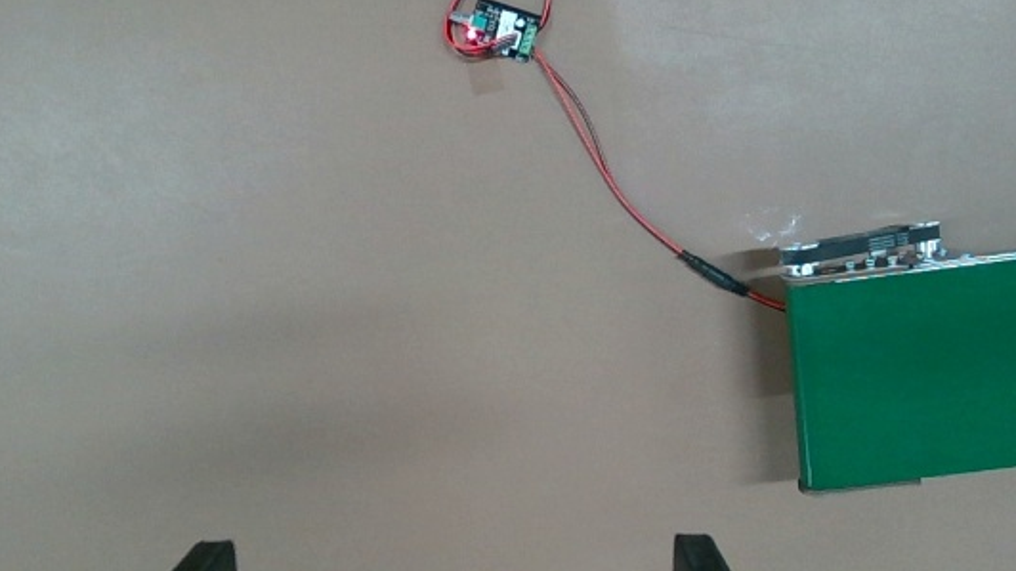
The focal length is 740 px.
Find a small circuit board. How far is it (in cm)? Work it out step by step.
Location: (493, 20)
Edges: (470, 19), (533, 40)
Size in the image = √((533 - 470)² + (40 - 19)²) = 66 px
Real size ≈ 4.9 cm
Depth = focal length × real size / size in the image = 740 × 4.9 / 66 = 54.9 cm
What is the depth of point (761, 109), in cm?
55.0
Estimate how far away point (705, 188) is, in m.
0.561
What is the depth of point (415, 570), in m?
0.615
